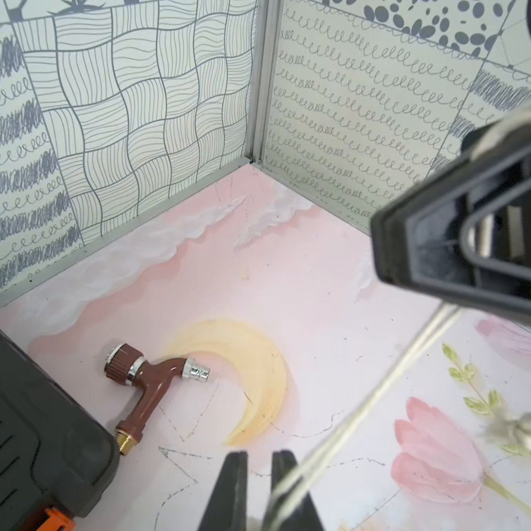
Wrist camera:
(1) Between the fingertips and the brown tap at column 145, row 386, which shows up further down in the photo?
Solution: In the photo, the fingertips appear further down.
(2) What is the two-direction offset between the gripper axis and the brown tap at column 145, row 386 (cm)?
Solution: It's 12.1 centimetres to the left and 17.7 centimetres down in the gripper's frame.
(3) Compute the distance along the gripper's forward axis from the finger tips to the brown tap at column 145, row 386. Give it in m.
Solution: About 0.218 metres along the axis.
